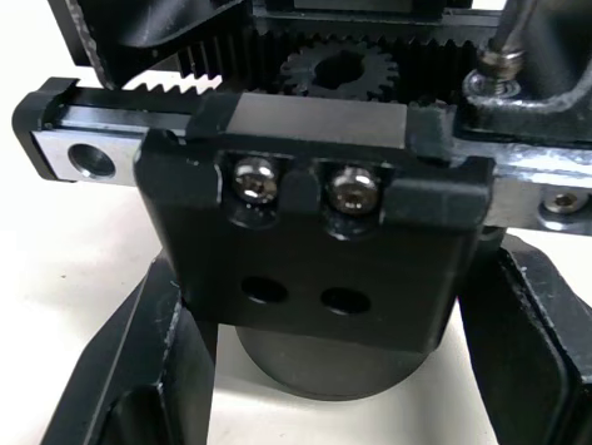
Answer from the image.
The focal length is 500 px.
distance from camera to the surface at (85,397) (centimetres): 5.8
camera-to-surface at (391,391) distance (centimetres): 9.8
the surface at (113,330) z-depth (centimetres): 6.7
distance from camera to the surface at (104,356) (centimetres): 6.3
